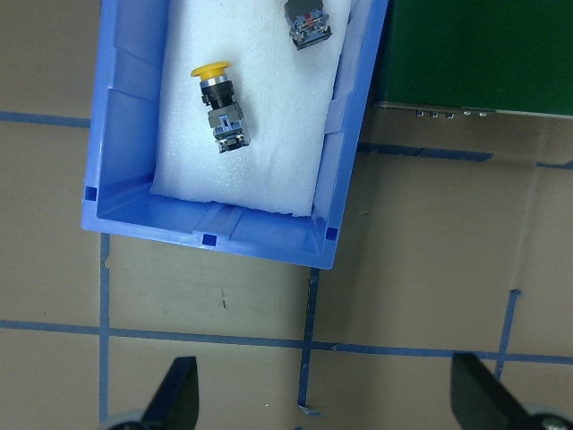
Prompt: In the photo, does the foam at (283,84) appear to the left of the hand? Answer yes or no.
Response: yes

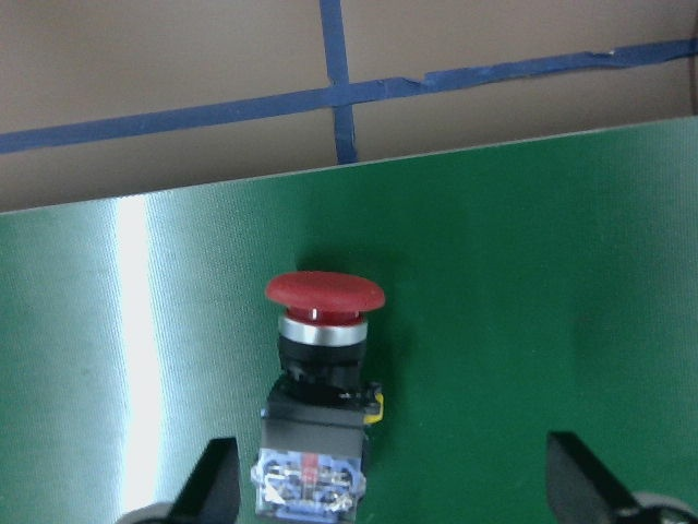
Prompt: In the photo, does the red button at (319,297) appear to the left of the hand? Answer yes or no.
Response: yes

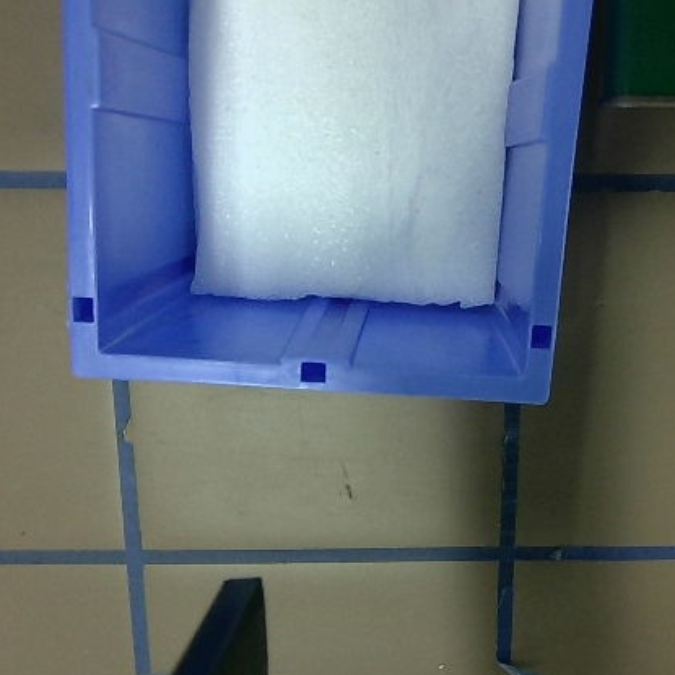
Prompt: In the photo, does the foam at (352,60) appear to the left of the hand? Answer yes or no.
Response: yes

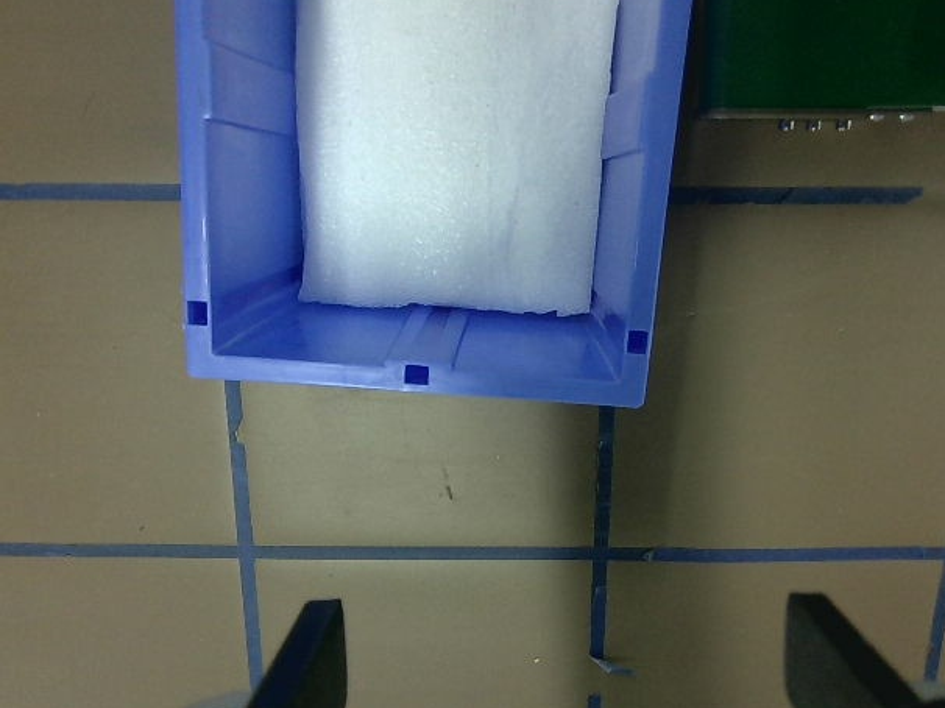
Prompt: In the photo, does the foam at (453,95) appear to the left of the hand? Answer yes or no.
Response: yes

